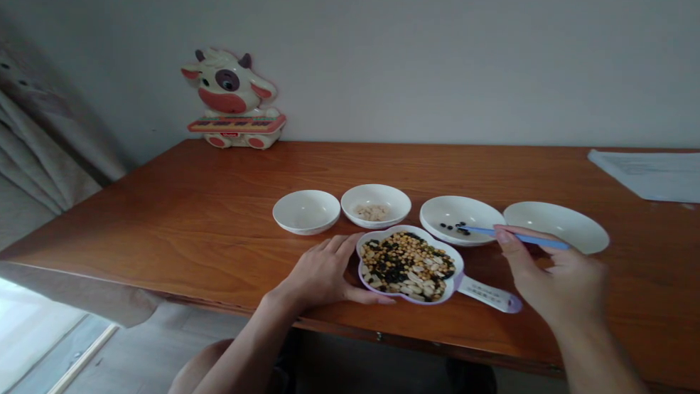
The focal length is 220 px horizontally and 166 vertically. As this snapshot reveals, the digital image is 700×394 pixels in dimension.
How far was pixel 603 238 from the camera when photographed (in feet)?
1.106

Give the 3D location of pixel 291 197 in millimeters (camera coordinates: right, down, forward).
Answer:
(-111, 3, 403)

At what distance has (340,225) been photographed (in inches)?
15.77

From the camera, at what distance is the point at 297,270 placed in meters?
0.304

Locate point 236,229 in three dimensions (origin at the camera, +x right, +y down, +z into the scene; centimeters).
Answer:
(-22.3, 8.5, 40.5)

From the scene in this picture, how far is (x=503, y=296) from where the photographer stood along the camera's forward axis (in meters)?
0.277

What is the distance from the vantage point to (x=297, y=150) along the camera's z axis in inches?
26.44

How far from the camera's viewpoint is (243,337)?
23.4 cm

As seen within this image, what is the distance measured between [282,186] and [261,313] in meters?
0.353

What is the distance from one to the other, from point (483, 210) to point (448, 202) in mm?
53

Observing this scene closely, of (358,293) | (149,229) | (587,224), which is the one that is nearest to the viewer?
(358,293)

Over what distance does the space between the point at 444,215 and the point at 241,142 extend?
62.6 cm

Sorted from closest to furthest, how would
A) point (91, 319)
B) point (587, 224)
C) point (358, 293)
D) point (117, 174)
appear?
point (358, 293) < point (587, 224) < point (117, 174) < point (91, 319)

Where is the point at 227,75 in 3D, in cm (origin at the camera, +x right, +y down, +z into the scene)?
(-30.2, -39.4, 51.6)

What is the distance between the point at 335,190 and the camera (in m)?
0.503

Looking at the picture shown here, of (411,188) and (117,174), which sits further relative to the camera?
(117,174)

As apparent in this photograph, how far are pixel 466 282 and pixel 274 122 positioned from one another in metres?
0.624

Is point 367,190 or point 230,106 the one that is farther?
point 230,106

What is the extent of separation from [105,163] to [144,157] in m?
0.145

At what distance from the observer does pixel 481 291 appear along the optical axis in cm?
28.2

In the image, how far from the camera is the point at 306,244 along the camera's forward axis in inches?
14.99

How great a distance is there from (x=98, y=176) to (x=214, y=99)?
416 mm

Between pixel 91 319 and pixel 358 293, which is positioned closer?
pixel 358 293
